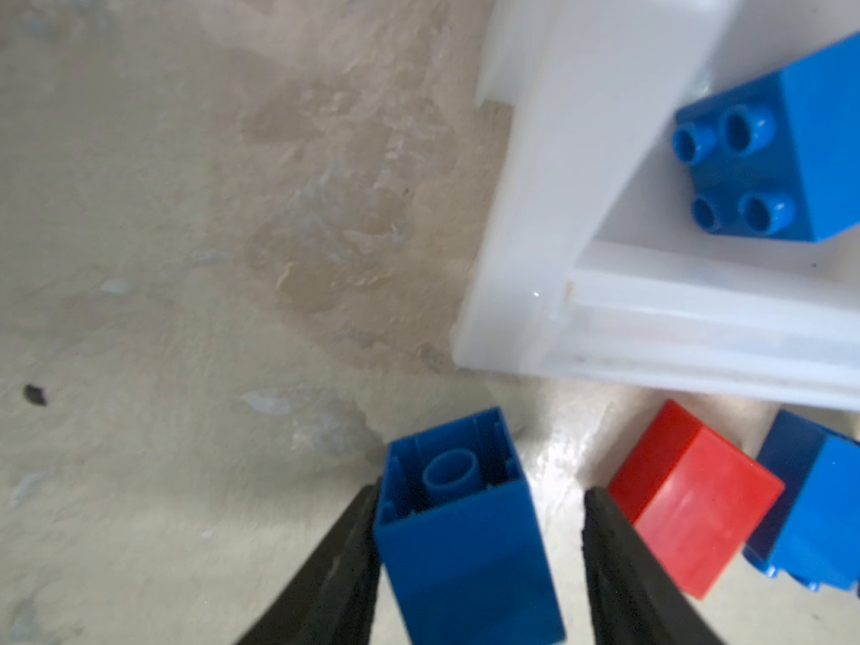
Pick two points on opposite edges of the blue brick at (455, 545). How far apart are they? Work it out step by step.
Physical span ~ 3.1 cm
Endpoints: (384, 564), (537, 524)
Span in pixels = sqrt((537 - 384)**2 + (564 - 524)**2) = 158 px
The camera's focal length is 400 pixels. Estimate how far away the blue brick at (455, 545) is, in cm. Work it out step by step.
Depth = focal length * physical span / span in pixels = 400 * 3.1 / 158 = 7.8 cm
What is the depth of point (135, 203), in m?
0.09
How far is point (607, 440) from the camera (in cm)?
11.7
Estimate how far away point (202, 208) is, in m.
0.10
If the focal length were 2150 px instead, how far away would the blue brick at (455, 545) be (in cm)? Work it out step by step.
Depth = focal length * physical span / span in pixels = 2150 * 3.1 / 158 = 42.2 cm
